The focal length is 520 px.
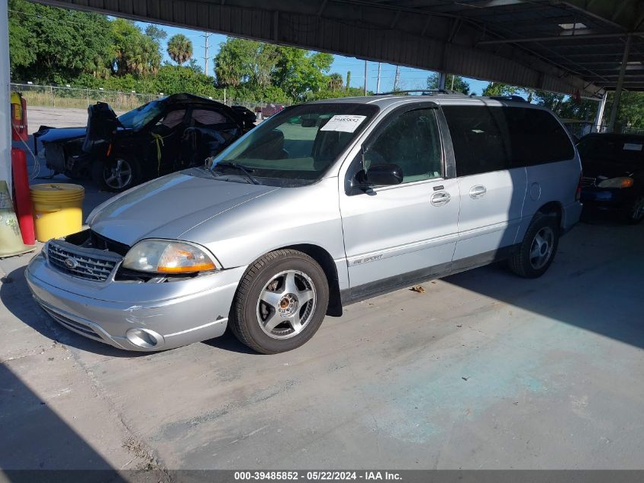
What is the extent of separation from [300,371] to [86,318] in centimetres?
143

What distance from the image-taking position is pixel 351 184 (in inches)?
151

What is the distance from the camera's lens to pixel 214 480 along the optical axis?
2.56 m

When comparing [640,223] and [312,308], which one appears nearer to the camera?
[312,308]

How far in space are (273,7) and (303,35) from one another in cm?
116

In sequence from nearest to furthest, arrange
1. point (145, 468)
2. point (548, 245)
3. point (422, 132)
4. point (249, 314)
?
point (145, 468) < point (249, 314) < point (422, 132) < point (548, 245)

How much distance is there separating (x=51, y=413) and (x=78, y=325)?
23.1 inches

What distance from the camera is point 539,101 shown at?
4458 cm

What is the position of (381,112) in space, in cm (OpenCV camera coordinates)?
(47, -102, 412)

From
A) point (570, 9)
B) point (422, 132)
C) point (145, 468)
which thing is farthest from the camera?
point (570, 9)

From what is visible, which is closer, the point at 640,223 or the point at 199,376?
the point at 199,376

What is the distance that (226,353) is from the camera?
3.80 m

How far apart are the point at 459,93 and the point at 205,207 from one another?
9.95ft

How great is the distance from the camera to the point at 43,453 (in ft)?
8.89

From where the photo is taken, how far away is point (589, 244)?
24.6 ft

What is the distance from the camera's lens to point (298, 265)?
3592mm

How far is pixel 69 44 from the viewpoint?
46.6 metres

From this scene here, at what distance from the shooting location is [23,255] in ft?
18.7

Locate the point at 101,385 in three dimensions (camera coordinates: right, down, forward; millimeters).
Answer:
(-1404, 920, 3329)

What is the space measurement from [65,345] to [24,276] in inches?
64.5

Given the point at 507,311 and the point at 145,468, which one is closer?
the point at 145,468

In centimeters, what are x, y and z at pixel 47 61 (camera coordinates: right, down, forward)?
(-2497, -1639, 4751)

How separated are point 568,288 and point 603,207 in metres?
3.97
